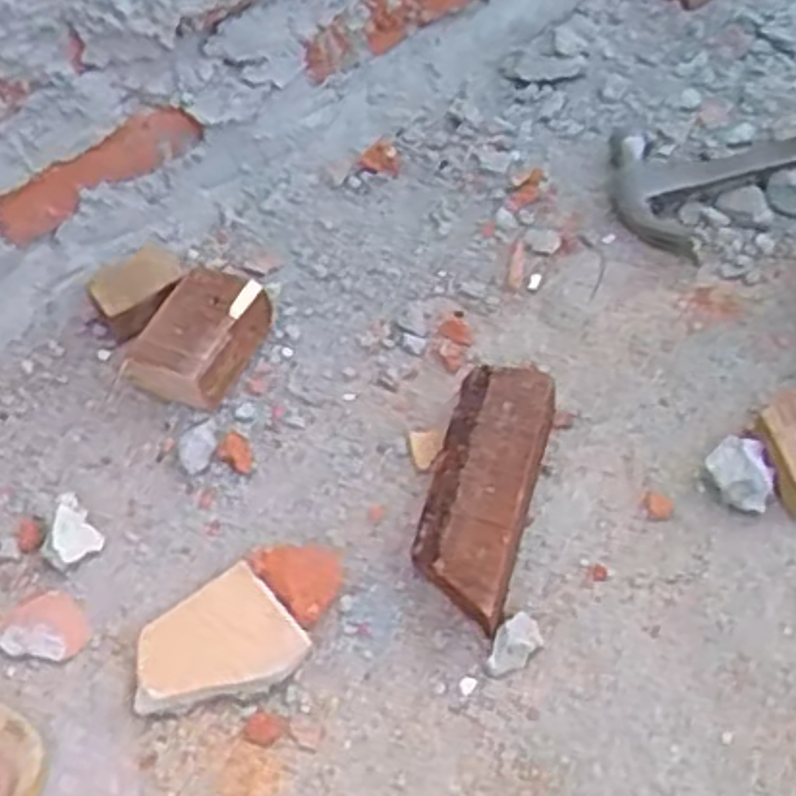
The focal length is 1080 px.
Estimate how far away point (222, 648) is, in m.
0.57
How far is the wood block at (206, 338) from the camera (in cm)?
69.8
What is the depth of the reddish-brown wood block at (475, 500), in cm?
60.1
